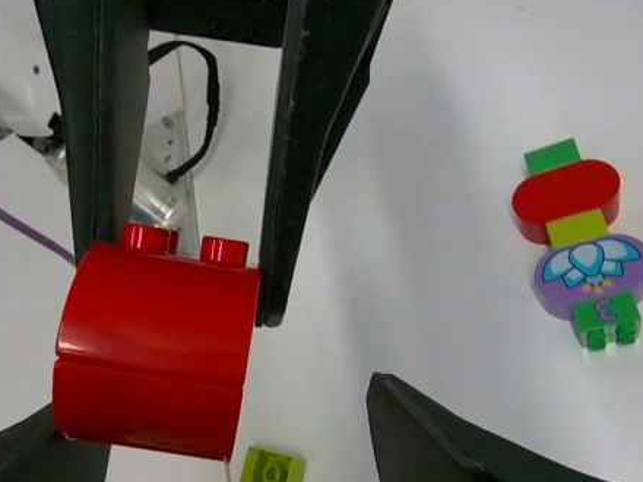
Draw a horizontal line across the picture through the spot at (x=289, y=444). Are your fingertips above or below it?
above
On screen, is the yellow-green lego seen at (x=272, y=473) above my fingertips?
no
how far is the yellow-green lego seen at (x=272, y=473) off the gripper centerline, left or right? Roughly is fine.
2 centimetres right
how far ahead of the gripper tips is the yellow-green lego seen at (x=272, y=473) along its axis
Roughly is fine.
10 centimetres
